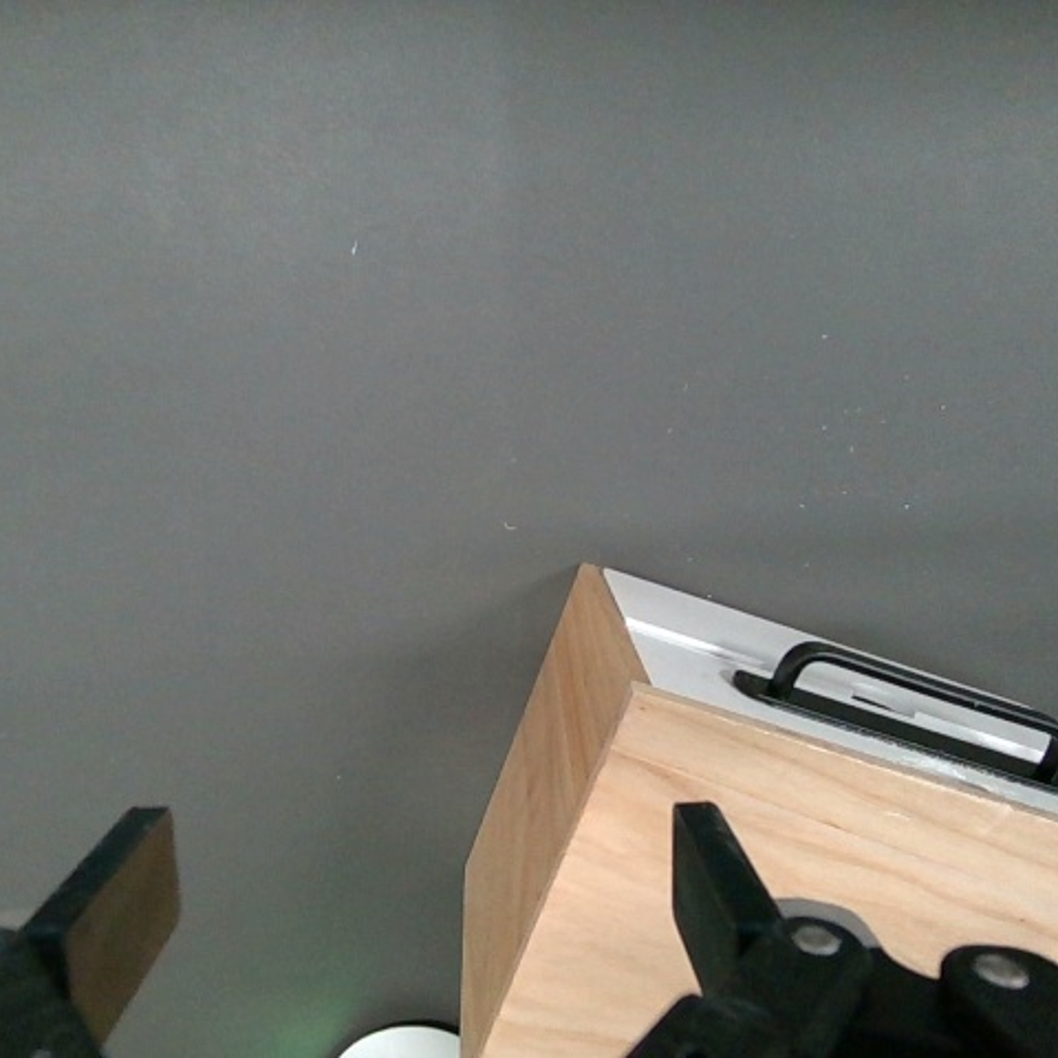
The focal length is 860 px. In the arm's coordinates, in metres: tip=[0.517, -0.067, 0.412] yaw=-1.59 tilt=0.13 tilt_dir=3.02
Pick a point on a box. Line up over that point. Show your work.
Box: at (629, 882)
Going straight down, the gripper lands at: (473, 494)
Offset right in the image ≈ 0.075 m
Offset up in the image ≈ -0.154 m
Image right, in the arm's axes = (cos(yaw), sin(yaw)) = (cos(-1.59), sin(-1.59)) = (-0.019, -1.000)
Image up, in the arm's axes = (-sin(yaw), cos(yaw)) = (1.000, -0.019)
Move = offset right * image right + offset up * image up = 0.075 * (-0.019, -1.000) + (-0.154) * (1.000, -0.019) = (-0.155, -0.072) m
New position = tip + move = (0.517, -0.067) + (-0.155, -0.072) = (0.362, -0.139) m
Distance to move = sqrt((-0.155)^2 + (-0.072)^2) = 0.171 m
Lined up already (within 0.02 m)? 0.171 >= 0.02, so no
